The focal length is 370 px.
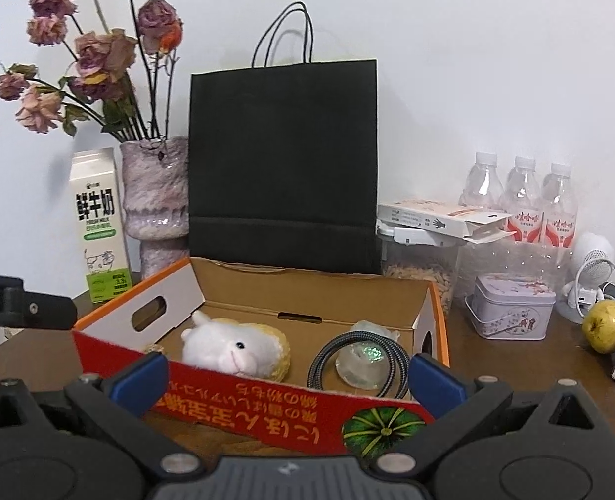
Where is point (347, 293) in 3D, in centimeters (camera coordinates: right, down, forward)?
(4.9, 5.2, 44.7)

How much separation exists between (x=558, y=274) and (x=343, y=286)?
0.331 meters

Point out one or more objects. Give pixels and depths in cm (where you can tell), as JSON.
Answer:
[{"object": "braided cable coil", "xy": [318, 361]}, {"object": "plush sheep", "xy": [234, 347], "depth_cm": 25.3}]

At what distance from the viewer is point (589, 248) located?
423 millimetres

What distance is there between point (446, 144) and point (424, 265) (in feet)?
0.619

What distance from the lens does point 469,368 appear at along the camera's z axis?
35.9cm

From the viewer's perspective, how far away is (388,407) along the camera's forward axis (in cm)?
21.8

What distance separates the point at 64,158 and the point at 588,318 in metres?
0.973

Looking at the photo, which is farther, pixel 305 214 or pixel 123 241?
pixel 123 241

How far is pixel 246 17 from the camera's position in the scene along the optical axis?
0.499 metres

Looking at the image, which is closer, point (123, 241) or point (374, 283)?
point (374, 283)

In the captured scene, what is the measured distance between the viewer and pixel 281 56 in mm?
510

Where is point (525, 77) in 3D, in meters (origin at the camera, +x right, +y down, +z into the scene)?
(0.327, -0.260, 0.435)

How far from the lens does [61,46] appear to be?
577 millimetres

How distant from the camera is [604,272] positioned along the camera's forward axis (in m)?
0.414

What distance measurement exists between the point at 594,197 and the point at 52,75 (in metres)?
1.072

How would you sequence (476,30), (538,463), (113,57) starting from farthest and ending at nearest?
(476,30), (113,57), (538,463)

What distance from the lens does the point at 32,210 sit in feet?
2.340
